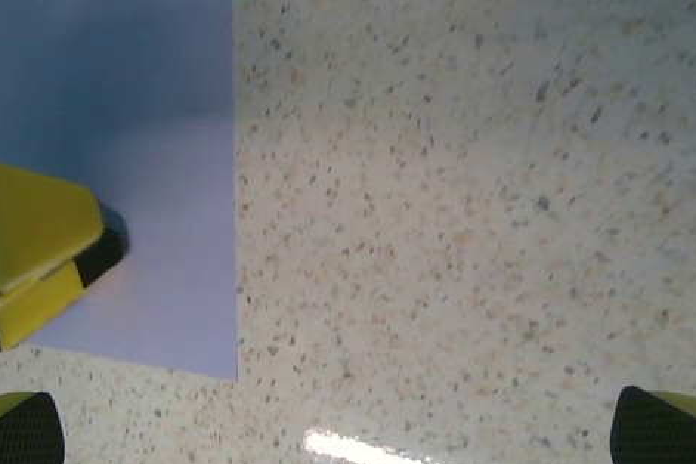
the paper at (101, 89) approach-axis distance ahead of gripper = 19.4 cm
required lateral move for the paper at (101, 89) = left
